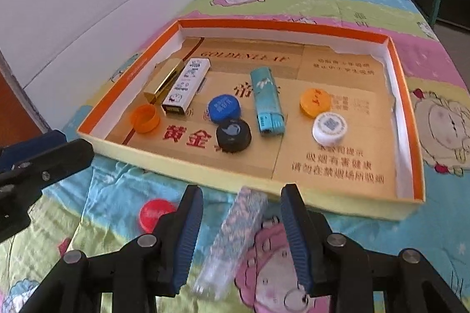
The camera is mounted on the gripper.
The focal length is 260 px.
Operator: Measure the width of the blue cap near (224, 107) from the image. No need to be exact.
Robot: 0.03 m
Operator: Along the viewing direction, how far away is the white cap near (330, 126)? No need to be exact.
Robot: 0.21 m
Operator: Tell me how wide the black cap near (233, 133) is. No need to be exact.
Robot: 0.03 m
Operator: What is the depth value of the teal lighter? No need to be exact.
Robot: 0.23 m
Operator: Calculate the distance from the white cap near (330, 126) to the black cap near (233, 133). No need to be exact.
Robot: 0.08 m
